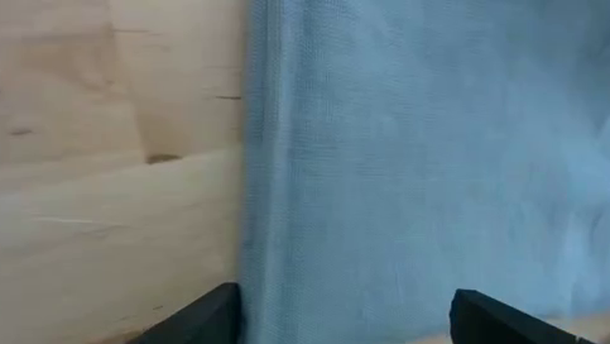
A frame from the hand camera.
The straight-line distance between the gripper tips and the grey napkin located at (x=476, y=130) is 72 mm.
